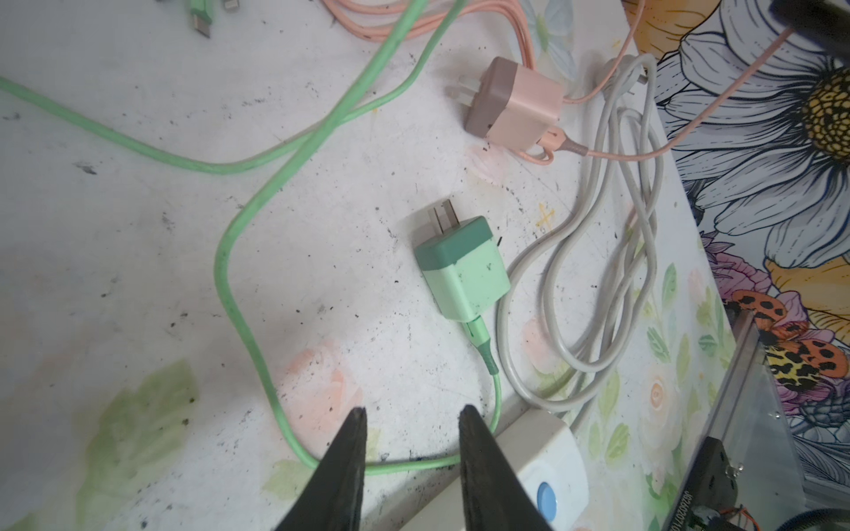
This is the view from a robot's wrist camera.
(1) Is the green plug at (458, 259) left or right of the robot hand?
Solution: right
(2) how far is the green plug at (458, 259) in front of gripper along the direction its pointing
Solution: 0.080 m
